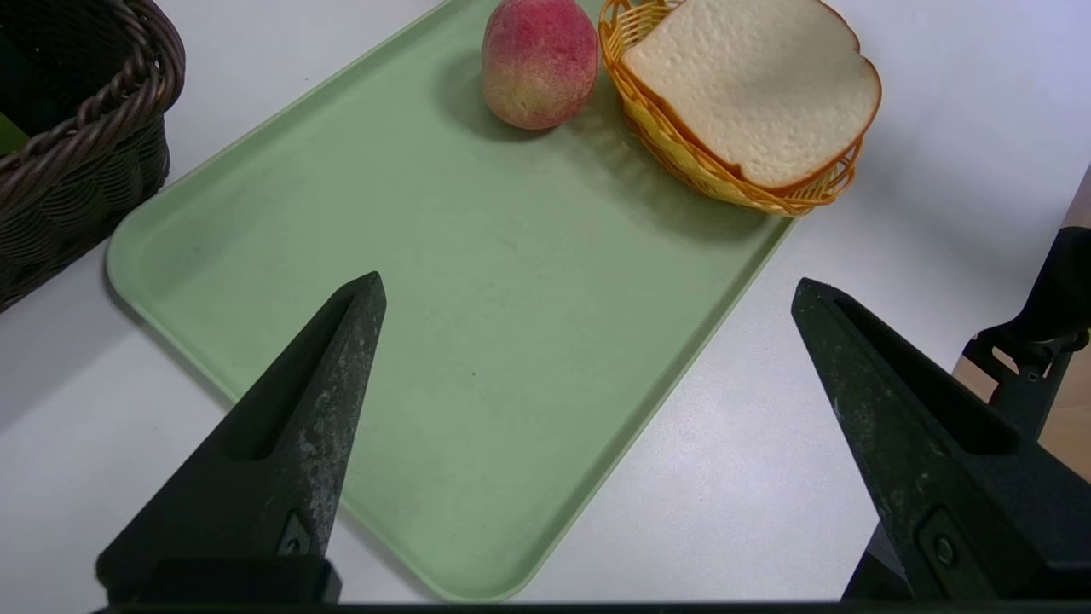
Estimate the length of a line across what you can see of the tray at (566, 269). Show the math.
Actual size ≈ 27.2 cm
Edge pixels: (261, 126), (641, 429)
Size in pixels = sqrt((641 - 261)^2 + (429 - 126)^2) = 486 px
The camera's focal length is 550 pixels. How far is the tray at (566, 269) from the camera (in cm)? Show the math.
Distance from the camera = focal length * actual size / size in pixels = 550 * 27.2 / 486 = 30.8 cm
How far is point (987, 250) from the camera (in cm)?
39.6
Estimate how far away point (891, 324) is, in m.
0.358
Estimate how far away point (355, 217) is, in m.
0.309
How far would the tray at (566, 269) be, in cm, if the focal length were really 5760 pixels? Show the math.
Distance from the camera = focal length * actual size / size in pixels = 5760 * 27.2 / 486 = 322.4 cm
